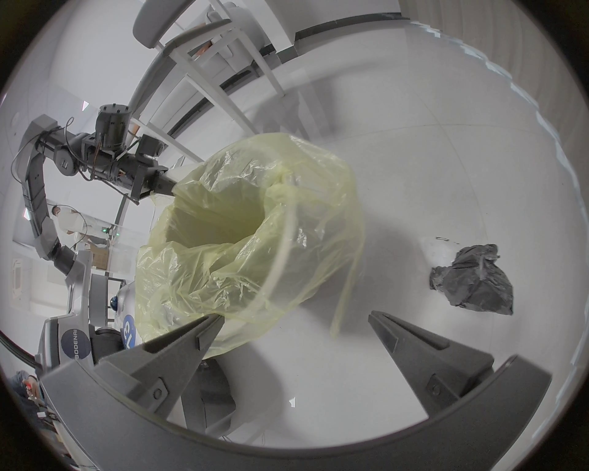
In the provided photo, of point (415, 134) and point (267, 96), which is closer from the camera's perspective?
point (415, 134)

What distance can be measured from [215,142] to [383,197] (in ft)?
2.899

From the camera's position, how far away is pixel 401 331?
5.9 centimetres

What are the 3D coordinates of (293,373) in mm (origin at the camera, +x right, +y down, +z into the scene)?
(-1, 317, 295)

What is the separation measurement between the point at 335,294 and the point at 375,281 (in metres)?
0.085

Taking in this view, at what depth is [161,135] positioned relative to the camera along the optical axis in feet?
1.417

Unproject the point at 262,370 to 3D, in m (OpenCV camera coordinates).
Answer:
(-0.079, 0.345, 0.327)

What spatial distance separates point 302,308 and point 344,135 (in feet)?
1.532

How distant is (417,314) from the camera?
228 millimetres

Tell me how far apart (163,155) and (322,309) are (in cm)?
214.9

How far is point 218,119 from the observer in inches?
34.02

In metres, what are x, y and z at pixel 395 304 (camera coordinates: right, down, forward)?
(0.192, 0.129, 0.252)

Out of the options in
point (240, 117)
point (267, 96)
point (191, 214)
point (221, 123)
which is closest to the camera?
point (191, 214)

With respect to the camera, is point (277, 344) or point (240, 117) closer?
point (277, 344)

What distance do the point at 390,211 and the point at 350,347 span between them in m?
0.289

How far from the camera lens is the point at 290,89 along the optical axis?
1.963 ft

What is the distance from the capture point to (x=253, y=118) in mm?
649

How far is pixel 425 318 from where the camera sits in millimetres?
219

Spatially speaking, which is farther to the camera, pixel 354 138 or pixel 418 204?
pixel 354 138

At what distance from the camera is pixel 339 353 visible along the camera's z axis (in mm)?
271

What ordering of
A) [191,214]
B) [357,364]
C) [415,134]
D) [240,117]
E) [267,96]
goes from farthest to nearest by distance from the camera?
1. [267,96]
2. [240,117]
3. [415,134]
4. [357,364]
5. [191,214]

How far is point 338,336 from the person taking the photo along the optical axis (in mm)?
282

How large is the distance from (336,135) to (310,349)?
55.6 cm
